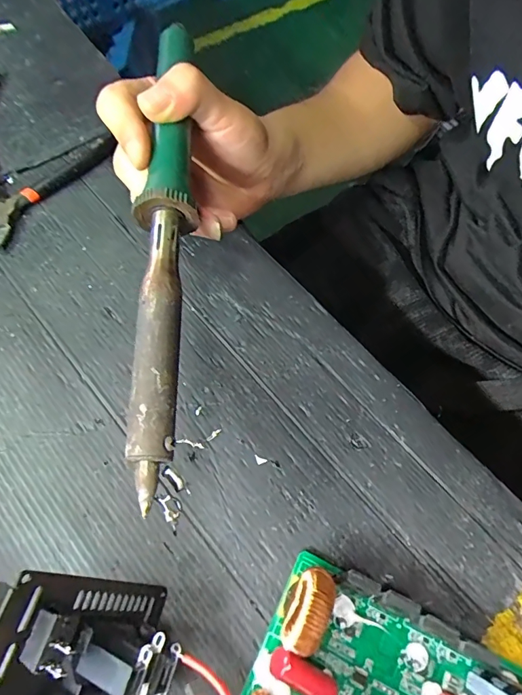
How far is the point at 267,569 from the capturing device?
22.7 cm

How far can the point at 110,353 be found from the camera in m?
0.27

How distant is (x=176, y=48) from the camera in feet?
0.85

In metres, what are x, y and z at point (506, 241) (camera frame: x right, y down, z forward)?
(0.186, -0.080, 0.326)

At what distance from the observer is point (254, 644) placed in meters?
0.21

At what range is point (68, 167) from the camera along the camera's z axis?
0.32 m

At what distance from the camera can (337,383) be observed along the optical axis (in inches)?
10.45

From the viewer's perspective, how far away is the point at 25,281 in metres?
0.29

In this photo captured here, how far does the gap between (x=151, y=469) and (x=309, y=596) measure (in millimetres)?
90

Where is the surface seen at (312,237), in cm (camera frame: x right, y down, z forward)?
(5.3, -11.2, 43.8)

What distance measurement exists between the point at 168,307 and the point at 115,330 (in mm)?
96

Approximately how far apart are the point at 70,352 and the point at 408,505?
0.22m

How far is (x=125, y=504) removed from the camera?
9.28 inches

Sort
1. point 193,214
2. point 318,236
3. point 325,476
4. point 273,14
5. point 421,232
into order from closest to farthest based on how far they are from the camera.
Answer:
point 193,214 < point 325,476 < point 421,232 < point 318,236 < point 273,14

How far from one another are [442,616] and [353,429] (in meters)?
0.10

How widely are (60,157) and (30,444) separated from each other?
0.720ft

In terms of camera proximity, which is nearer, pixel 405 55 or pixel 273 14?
pixel 405 55

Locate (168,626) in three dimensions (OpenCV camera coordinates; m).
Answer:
(-0.046, 0.139, 0.214)

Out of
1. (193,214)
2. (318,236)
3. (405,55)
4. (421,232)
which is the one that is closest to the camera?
(193,214)

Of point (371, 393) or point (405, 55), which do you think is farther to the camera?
point (405, 55)

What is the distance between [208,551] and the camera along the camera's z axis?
9.05 inches

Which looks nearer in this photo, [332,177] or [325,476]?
[325,476]

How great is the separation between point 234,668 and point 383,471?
4.94 inches
